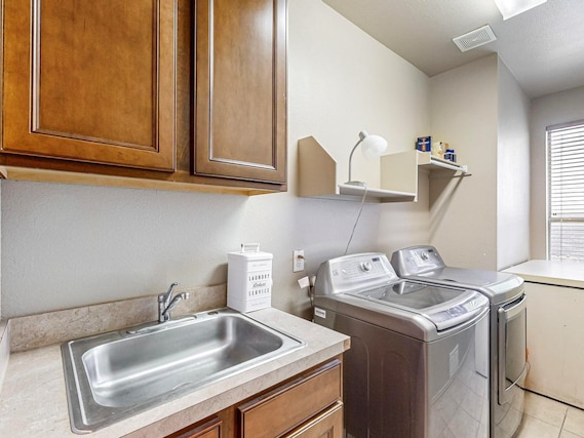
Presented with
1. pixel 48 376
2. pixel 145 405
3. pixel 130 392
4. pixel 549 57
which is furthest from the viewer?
pixel 549 57

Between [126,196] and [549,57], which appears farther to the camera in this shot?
[549,57]

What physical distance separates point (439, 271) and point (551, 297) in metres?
0.83

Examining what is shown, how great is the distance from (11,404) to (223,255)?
2.90 ft

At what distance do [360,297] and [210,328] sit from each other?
0.76 metres

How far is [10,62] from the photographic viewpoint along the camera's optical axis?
70 cm

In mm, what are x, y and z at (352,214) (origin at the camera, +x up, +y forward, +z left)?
(28, 2122, -414)

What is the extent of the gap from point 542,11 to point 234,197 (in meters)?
2.30

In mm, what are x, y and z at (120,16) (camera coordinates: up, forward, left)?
(595, 875, 506)

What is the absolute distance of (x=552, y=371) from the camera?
231 cm

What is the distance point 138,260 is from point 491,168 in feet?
8.74

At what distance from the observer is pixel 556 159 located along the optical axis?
3.25 m

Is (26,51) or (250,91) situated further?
(250,91)

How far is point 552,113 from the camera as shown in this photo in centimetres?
326

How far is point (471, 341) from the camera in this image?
4.72 feet

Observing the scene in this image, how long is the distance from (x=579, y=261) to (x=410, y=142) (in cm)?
212

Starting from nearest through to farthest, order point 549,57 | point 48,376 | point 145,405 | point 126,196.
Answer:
point 145,405, point 48,376, point 126,196, point 549,57

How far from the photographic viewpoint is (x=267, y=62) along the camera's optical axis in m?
1.24

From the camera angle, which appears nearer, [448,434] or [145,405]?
[145,405]

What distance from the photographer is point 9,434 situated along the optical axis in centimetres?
58

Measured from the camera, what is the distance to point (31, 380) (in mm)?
783

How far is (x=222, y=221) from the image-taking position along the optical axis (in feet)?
4.79

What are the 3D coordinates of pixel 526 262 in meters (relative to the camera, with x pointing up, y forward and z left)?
(-0.43, 3.13, -2.33)
